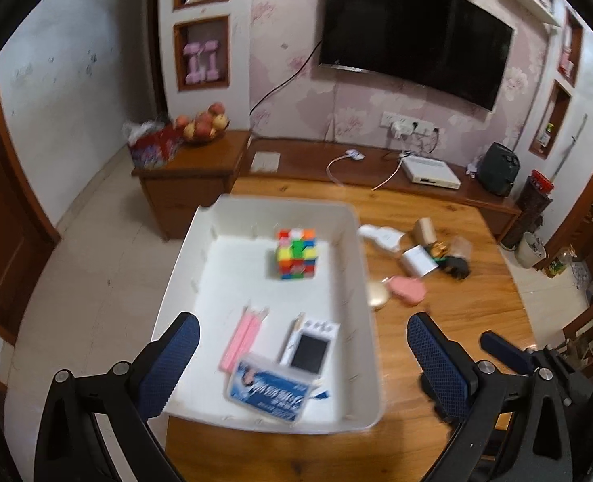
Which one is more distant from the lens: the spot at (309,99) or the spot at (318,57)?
the spot at (309,99)
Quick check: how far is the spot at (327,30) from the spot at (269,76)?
38.1 centimeters
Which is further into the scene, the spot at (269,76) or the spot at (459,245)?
the spot at (269,76)
